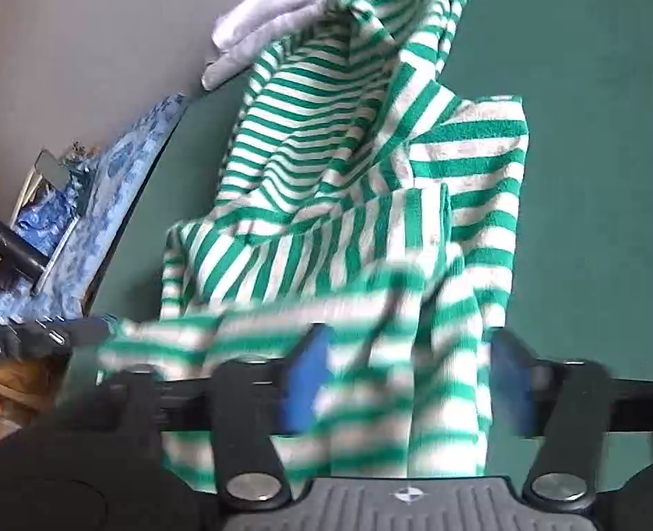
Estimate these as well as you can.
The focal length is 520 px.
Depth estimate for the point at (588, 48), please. 27.3 cm
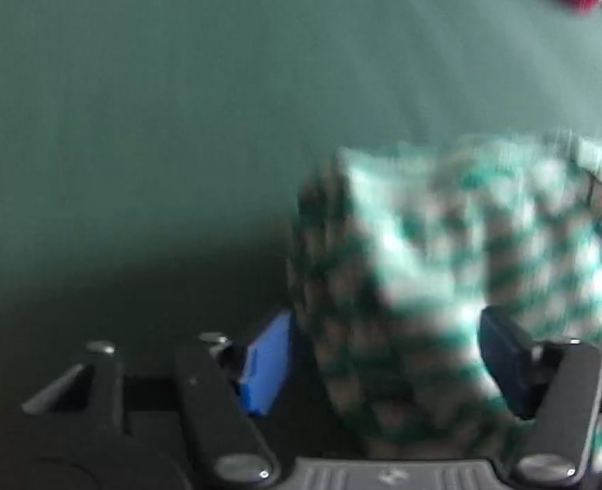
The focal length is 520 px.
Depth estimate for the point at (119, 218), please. 23.3 cm
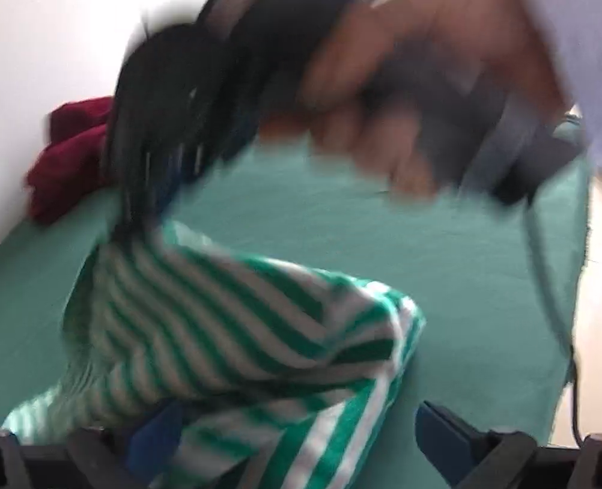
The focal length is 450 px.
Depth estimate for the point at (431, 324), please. 24.2 cm
